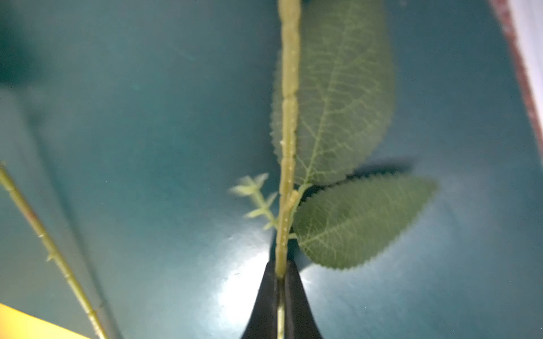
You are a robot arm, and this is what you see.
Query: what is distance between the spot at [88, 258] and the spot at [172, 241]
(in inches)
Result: 2.3 inches.
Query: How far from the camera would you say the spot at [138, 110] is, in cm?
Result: 8.7 centimetres.
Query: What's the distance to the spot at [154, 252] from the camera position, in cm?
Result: 10.8 centimetres.
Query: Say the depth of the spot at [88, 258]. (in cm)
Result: 11.4 centimetres.
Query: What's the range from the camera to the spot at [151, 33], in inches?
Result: 3.1 inches.
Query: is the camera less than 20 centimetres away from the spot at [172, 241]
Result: Yes.
